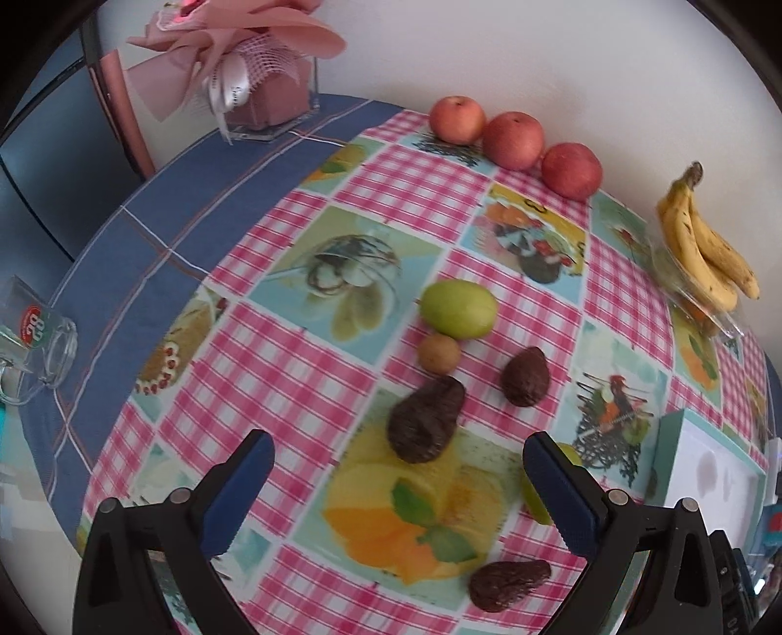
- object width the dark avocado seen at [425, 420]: 3.6 cm
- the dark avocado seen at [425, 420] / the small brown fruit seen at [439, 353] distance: 4.6 cm
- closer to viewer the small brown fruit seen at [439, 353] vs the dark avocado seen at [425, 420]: the dark avocado
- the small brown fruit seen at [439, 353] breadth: 2.7 cm
